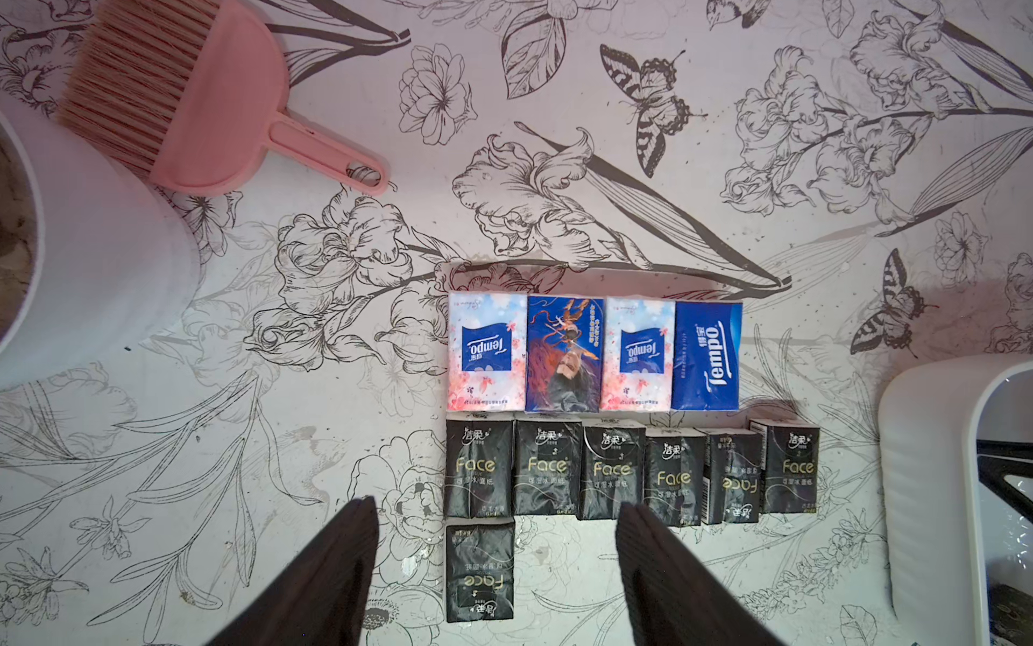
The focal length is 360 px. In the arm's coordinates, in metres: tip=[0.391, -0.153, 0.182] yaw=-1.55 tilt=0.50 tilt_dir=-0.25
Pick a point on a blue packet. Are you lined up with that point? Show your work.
Blue packet: pixel (708, 324)
Going straight down, the gripper lands at: (470, 402)
Offset right in the picture ~ 0.167 m
Offset up in the picture ~ 0.048 m
Picture right, in the arm's axes = (cos(yaw), sin(yaw)) = (cos(-1.55), sin(-1.55)) = (0.021, -1.000)
Picture up, in the arm's axes = (-sin(yaw), cos(yaw)) = (1.000, 0.021)
Move = offset right * picture right + offset up * picture up = 0.167 * (0.021, -1.000) + 0.048 * (1.000, 0.021) = (0.052, -0.166) m
Target = tip + move = (0.391, -0.153) + (0.052, -0.166) = (0.443, -0.319) m
Length of the move = sqrt(0.052**2 + (-0.166)**2) = 0.174 m
Lined up (within 0.02 m)? 0.174 >= 0.02, so no
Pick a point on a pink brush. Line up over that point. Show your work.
Pink brush: pixel (177, 90)
Going straight down, the gripper lands at: (470, 402)
Offset right in the picture ~ -0.185 m
Offset up in the picture ~ 0.188 m
Picture right, in the arm's axes = (cos(yaw), sin(yaw)) = (cos(-1.55), sin(-1.55)) = (0.021, -1.000)
Picture up, in the arm's axes = (-sin(yaw), cos(yaw)) = (1.000, 0.021)
Move = offset right * picture right + offset up * picture up = -0.185 * (0.021, -1.000) + 0.188 * (1.000, 0.021) = (0.184, 0.189) m
Target = tip + move = (0.391, -0.153) + (0.184, 0.189) = (0.575, 0.036) m
Length of the move = sqrt(0.184**2 + 0.189**2) = 0.264 m
Already lined up (within 0.02 m)? 0.264 >= 0.02, so no
